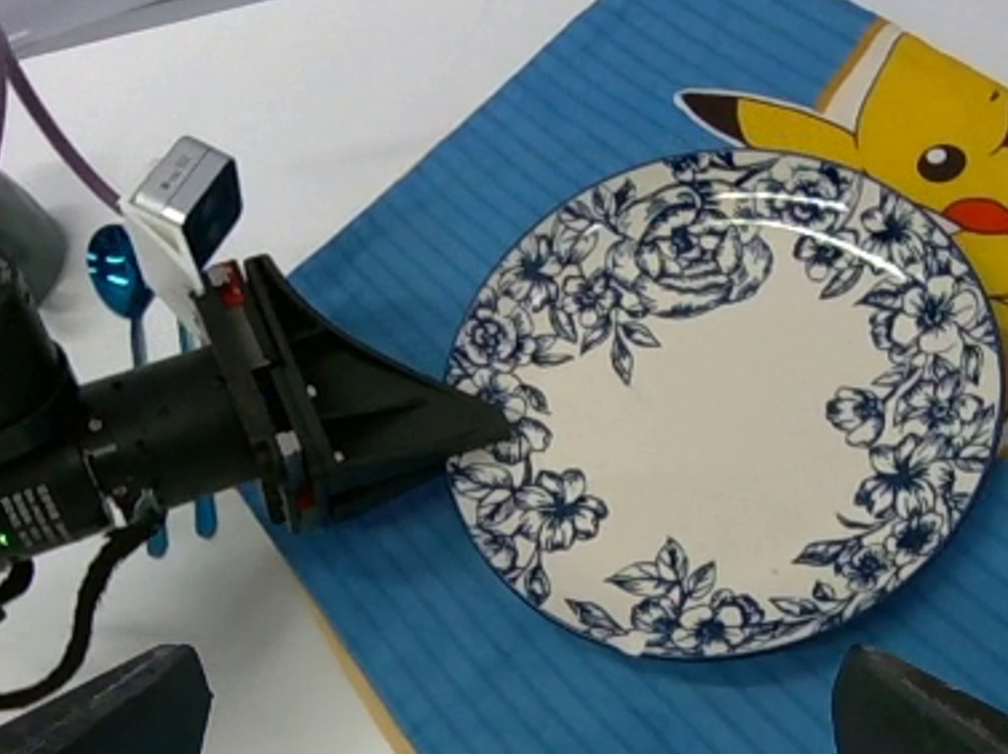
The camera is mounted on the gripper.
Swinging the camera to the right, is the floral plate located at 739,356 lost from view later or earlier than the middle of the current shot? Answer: Later.
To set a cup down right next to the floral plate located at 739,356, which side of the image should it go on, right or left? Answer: Right.
